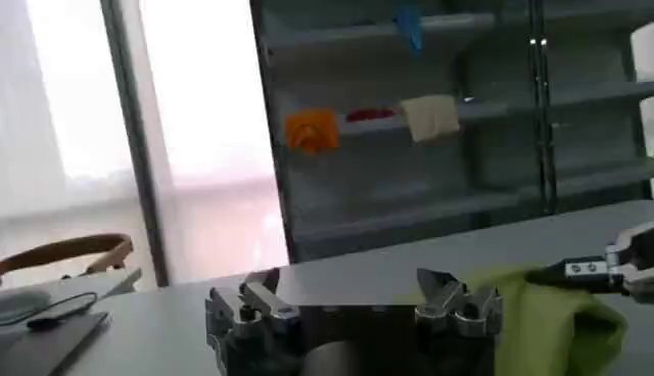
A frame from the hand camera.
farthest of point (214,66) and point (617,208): Point (214,66).
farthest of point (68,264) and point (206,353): Point (68,264).
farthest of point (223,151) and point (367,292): Point (223,151).
